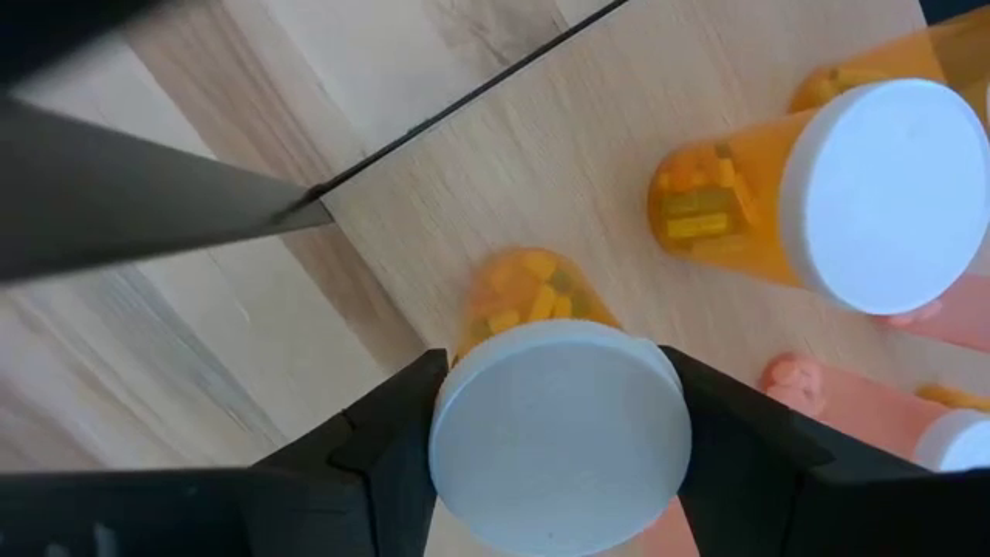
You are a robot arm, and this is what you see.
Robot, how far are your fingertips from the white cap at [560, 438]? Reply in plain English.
The gap from the gripper tips to the white cap at [560, 438] is around 3.4cm.
